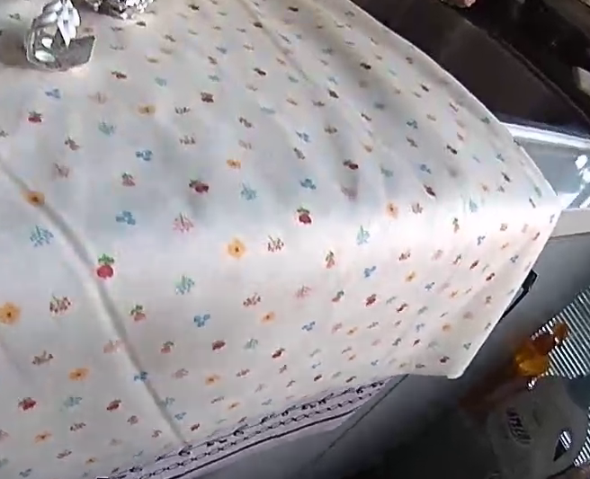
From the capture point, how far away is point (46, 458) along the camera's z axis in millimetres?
234

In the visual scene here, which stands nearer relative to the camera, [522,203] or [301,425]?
[522,203]

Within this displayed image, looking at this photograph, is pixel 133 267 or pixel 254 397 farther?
pixel 254 397

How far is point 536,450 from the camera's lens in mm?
831

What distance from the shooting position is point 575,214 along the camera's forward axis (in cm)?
40.3

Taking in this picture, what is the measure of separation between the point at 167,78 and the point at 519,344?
2.354ft

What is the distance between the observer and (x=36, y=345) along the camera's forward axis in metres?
0.178

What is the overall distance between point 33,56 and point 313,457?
64.3cm

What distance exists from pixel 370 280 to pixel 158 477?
0.233 m

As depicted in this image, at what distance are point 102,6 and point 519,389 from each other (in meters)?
0.879

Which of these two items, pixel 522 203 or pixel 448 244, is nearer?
pixel 448 244

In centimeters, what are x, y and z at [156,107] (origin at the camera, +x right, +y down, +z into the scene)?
(-6.5, -6.4, 25.3)

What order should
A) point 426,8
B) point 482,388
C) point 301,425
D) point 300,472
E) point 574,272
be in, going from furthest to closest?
point 482,388 → point 300,472 → point 426,8 → point 574,272 → point 301,425

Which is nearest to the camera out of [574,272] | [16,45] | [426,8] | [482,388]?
[16,45]

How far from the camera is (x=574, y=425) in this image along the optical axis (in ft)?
2.597

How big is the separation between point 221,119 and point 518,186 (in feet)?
0.670

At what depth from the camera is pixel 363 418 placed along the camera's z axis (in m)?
0.674

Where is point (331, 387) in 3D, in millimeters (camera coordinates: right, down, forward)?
(26, 106, 388)

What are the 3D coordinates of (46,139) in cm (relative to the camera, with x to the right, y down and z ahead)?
(-10.1, -4.4, 21.0)

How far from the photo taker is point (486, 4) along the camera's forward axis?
28.63 inches

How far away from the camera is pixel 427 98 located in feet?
1.220

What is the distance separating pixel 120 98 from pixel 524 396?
860 mm

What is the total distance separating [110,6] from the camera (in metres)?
0.299
